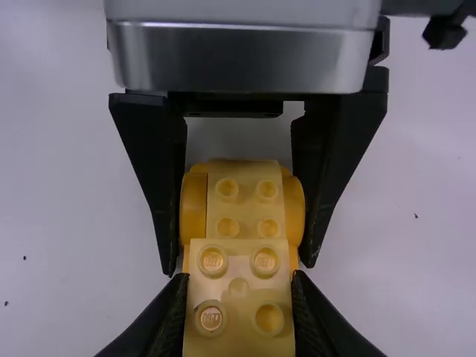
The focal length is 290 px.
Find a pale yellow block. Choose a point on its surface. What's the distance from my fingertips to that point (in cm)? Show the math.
Where the fingertips would meet: at (241, 288), depth: about 9.5 cm
Pale yellow block: at (239, 316), depth: about 8.6 cm
Ahead = object depth - fingertip depth = 8.6 - 9.5 = -0.9 cm
Right of the fingertips: about -0.1 cm
Down from the fingertips: about 0.5 cm
Total distance = sqrt(ahead^2 + right^2 + down^2) = sqrt((-0.9)^2 + (-0.1)^2 + 0.5^2) = 1.0 cm
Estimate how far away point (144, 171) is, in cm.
10.6
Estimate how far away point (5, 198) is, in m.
0.15
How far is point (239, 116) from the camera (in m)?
0.15
